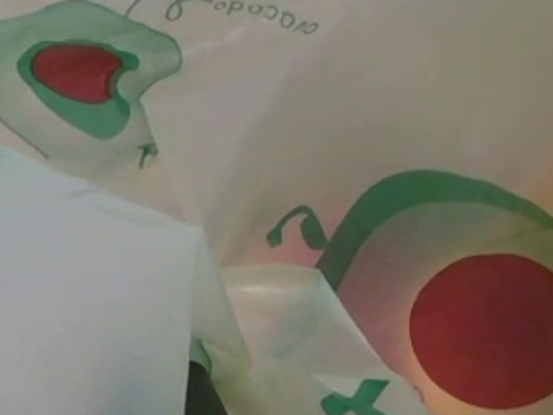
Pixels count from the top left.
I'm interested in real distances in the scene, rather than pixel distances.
distance from the spot at pixel x=479, y=284 to the spot at pixel x=233, y=63 - 4in.
estimated depth of the spot at pixel x=256, y=207 - 9in.
distance camera to the spot at pixel x=479, y=284 - 8in.
distance from camera to the spot at pixel x=408, y=252 - 9in.
the spot at pixel x=408, y=252 → the spot at pixel x=317, y=18 length - 3in.
the spot at pixel x=317, y=18 depth estimate - 9in.
the spot at pixel x=520, y=34 distance to camera - 8in.
